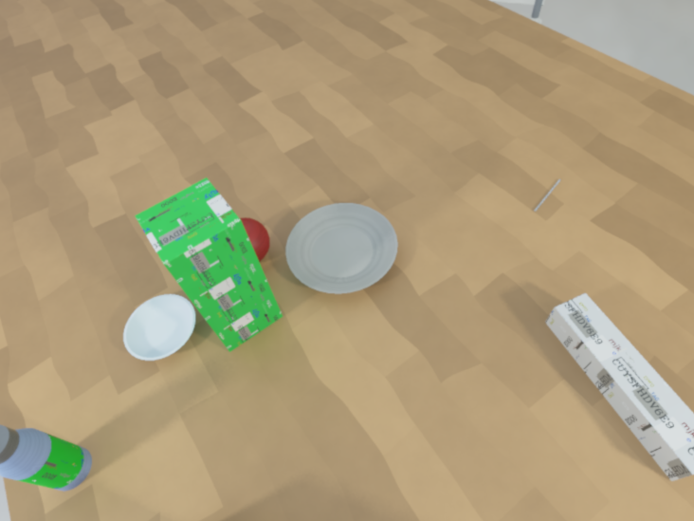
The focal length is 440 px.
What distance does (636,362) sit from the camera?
1.454 feet

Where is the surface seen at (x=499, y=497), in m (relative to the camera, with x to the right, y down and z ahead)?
(0.143, 0.224, 0.420)

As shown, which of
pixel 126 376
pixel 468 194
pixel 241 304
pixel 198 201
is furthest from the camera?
pixel 468 194

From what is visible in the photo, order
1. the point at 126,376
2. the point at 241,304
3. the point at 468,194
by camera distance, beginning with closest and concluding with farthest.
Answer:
the point at 241,304, the point at 126,376, the point at 468,194

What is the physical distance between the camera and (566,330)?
0.481 metres

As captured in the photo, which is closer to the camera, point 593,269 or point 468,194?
point 593,269

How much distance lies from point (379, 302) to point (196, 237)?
24.8cm

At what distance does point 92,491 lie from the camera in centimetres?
45.3

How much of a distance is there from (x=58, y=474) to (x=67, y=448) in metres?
0.023

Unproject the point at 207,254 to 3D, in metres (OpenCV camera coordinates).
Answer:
(-0.127, -0.005, 0.397)

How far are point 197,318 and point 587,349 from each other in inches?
17.71

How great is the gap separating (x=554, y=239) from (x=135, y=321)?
54.7 centimetres

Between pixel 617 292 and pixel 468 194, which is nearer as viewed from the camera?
pixel 617 292

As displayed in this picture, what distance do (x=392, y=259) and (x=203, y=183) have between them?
0.825ft

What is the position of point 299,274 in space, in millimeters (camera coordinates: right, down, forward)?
(-61, 18, 561)

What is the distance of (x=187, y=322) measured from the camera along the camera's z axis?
54.9 centimetres

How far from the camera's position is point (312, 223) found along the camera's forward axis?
24.14 inches

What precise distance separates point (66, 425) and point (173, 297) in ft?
0.585

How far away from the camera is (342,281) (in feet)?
1.837

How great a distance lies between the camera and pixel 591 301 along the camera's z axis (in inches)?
19.10

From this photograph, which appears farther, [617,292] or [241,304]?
[617,292]

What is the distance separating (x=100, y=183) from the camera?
0.717 meters

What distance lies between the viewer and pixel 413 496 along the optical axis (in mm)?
426
